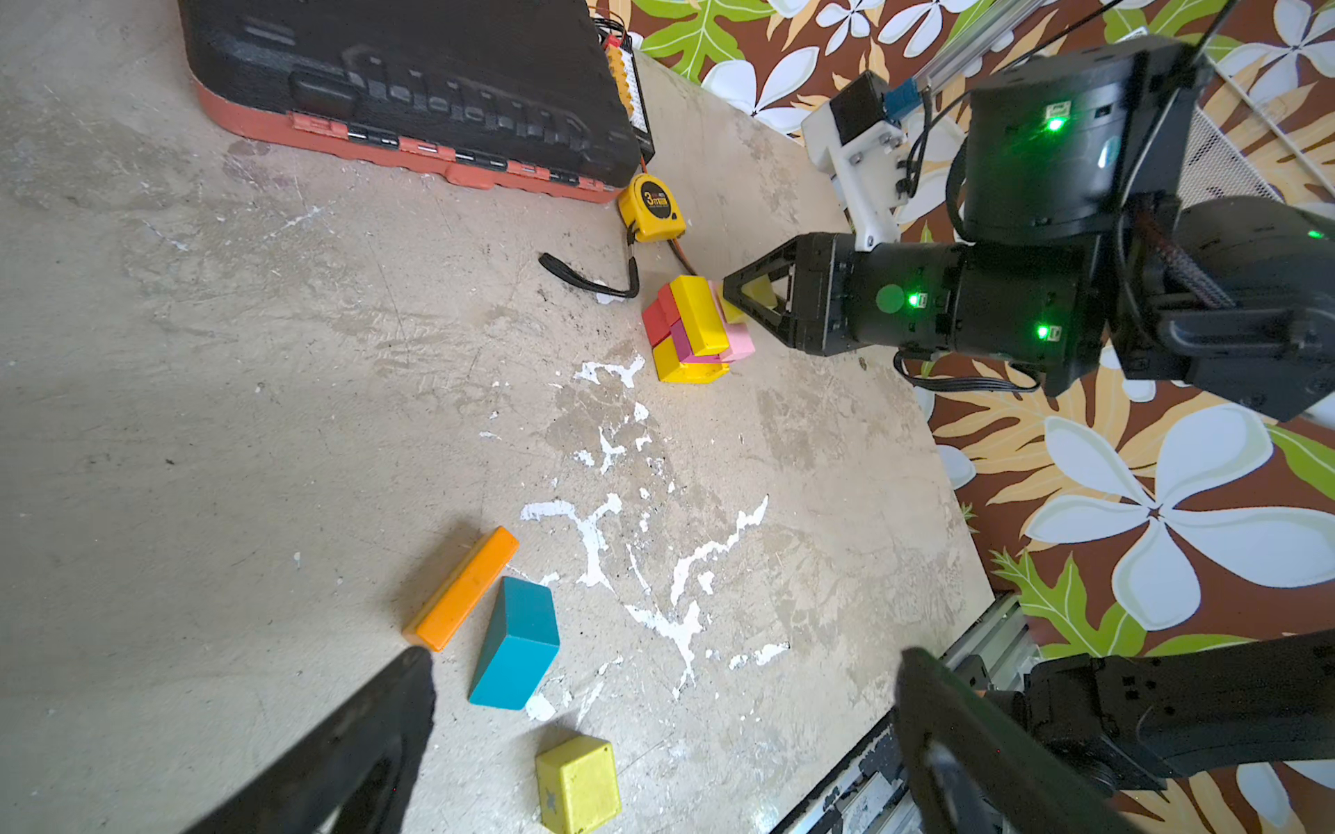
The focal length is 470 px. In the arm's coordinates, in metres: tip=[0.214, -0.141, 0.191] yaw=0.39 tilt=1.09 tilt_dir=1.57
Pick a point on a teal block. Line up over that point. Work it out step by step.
Teal block: at (521, 644)
Where the gripper would land: (429, 682)
Error right in the image ≈ 0.033 m
Error up in the image ≈ 0.015 m
Image right, in the arm's axes = (cos(yaw), sin(yaw)) = (cos(0.39), sin(0.39)) = (0.925, 0.380)
Image up, in the arm's axes = (-sin(yaw), cos(yaw)) = (-0.380, 0.925)
Move = error right × image right + error up × image up = 0.033 × (0.925, 0.380) + 0.015 × (-0.380, 0.925) = (0.025, 0.026) m
Goal = tip + move = (0.214, -0.141) + (0.025, 0.026) = (0.239, -0.115) m
Length of the move = √(0.025² + 0.026²) = 0.036 m
Lined up already (within 0.02 m)? 0.036 ≥ 0.02, so no
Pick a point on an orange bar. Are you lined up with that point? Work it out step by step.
Orange bar: at (433, 627)
Where the gripper would land: (429, 682)
Error right in the image ≈ -0.010 m
Error up in the image ≈ 0.020 m
Image right, in the arm's axes = (cos(yaw), sin(yaw)) = (cos(0.39), sin(0.39)) = (0.925, 0.380)
Image up, in the arm's axes = (-sin(yaw), cos(yaw)) = (-0.380, 0.925)
Move = error right × image right + error up × image up = -0.010 × (0.925, 0.380) + 0.020 × (-0.380, 0.925) = (-0.017, 0.015) m
Goal = tip + move = (0.214, -0.141) + (-0.017, 0.015) = (0.197, -0.126) m
Length of the move = √((-0.017)² + 0.015²) = 0.023 m
Lined up (within 0.02 m)? 0.023 ≥ 0.02, so no
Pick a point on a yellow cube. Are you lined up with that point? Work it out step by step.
Yellow cube: at (577, 769)
Where the gripper would land: (429, 682)
Error right in the image ≈ 0.069 m
Error up in the image ≈ -0.035 m
Image right, in the arm's axes = (cos(yaw), sin(yaw)) = (cos(0.39), sin(0.39)) = (0.925, 0.380)
Image up, in the arm's axes = (-sin(yaw), cos(yaw)) = (-0.380, 0.925)
Move = error right × image right + error up × image up = 0.069 × (0.925, 0.380) + (-0.035) × (-0.380, 0.925) = (0.077, -0.006) m
Goal = tip + move = (0.214, -0.141) + (0.077, -0.006) = (0.291, -0.147) m
Length of the move = √(0.077² + (-0.006)²) = 0.077 m
Lined up (within 0.02 m)? 0.077 ≥ 0.02, so no
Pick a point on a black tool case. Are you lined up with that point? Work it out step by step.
Black tool case: at (447, 88)
Where the gripper would land: (429, 682)
Error right in the image ≈ -0.070 m (measured parallel to the ground, though from here the point appears right of the landing spot)
Error up in the image ≈ 0.289 m
Image right, in the arm's axes = (cos(yaw), sin(yaw)) = (cos(0.39), sin(0.39)) = (0.925, 0.380)
Image up, in the arm's axes = (-sin(yaw), cos(yaw)) = (-0.380, 0.925)
Move = error right × image right + error up × image up = -0.070 × (0.925, 0.380) + 0.289 × (-0.380, 0.925) = (-0.175, 0.241) m
Goal = tip + move = (0.214, -0.141) + (-0.175, 0.241) = (0.039, 0.100) m
Length of the move = √((-0.175)² + 0.241²) = 0.298 m
Lined up (within 0.02 m)? 0.298 ≥ 0.02, so no
